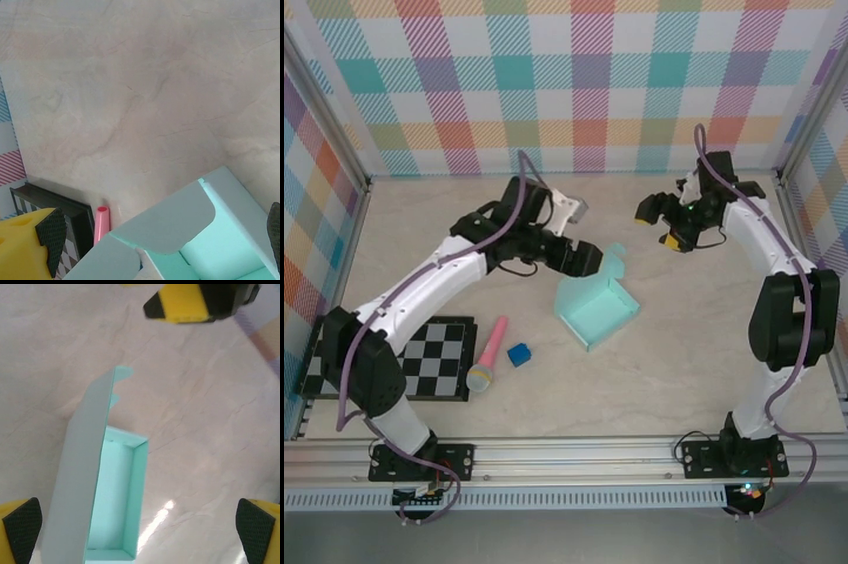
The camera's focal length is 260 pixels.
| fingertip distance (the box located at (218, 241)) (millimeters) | 226 |
